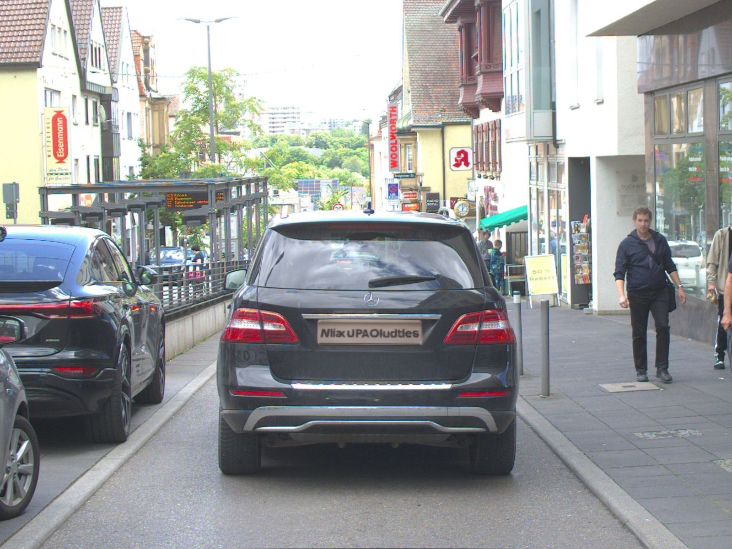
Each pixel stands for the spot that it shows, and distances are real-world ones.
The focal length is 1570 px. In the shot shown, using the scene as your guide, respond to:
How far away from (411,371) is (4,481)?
2.56 metres

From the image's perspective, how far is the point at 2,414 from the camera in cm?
777

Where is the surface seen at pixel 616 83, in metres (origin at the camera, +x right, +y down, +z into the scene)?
(4.50, -3.42, 28.17)

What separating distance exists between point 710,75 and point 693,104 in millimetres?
3464

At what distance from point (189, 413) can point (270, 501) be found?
4641 millimetres

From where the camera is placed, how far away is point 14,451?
8.14 m

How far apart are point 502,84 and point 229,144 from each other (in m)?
8.33

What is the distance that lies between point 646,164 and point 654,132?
2.42 m

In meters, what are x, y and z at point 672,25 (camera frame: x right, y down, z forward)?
(4.18, -3.37, 21.36)

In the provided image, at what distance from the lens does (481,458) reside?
1049cm

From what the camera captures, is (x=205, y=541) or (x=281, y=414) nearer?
(x=205, y=541)

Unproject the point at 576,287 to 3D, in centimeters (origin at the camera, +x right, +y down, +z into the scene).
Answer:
(453, 27, 3365)

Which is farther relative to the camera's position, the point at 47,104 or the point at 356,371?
the point at 47,104

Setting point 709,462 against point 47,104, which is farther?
point 47,104

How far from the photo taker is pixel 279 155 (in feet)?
159

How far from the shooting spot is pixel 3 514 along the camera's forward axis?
27.0ft

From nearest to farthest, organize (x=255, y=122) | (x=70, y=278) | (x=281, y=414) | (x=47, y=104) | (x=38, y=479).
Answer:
(x=38, y=479), (x=281, y=414), (x=70, y=278), (x=255, y=122), (x=47, y=104)

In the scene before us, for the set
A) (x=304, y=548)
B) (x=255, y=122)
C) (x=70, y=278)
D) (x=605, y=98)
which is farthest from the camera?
(x=255, y=122)

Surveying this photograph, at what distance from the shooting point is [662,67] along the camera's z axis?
22.7m

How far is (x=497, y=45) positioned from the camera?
44.8 m

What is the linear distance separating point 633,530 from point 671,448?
9.50 feet

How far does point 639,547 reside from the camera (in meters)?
7.91

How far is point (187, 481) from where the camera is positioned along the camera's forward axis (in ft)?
32.8
